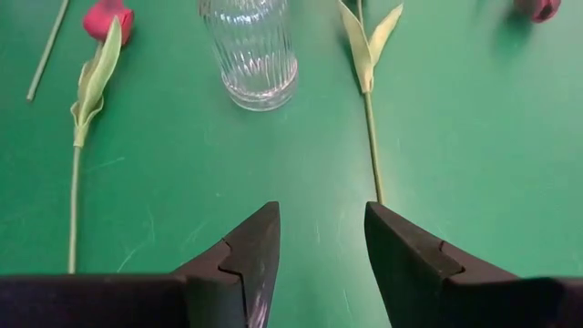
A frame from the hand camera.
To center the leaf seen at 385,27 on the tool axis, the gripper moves 0.072 metres right and 0.080 metres up.
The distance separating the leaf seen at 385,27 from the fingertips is 0.231 metres.
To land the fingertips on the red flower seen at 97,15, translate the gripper 0.192 metres left, 0.091 metres up and 0.202 metres forward.
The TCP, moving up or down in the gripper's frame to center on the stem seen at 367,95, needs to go 0.024 metres up.
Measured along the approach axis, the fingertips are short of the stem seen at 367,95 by 0.161 metres.
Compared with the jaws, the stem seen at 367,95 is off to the right.
